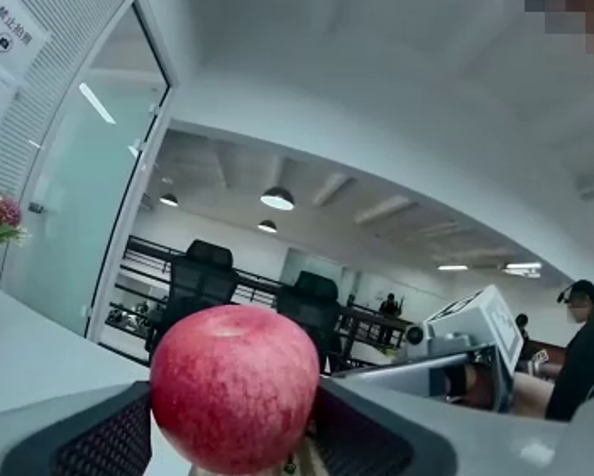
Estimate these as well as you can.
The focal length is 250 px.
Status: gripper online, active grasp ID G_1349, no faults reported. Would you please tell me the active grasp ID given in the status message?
The active grasp ID is G_1349.
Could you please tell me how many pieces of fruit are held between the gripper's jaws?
There is one piece of fruit between the jaws.
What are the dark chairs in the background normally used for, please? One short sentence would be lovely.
They are normally used for sitting on.
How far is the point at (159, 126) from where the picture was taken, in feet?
6.2 ft.
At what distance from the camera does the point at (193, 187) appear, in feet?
13.4 ft.
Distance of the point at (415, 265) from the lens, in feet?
15.8 ft.
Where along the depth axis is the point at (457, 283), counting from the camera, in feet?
16.4 ft.
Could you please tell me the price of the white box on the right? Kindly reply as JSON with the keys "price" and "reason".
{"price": null, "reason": "The price of the box can't be told from the photo."}
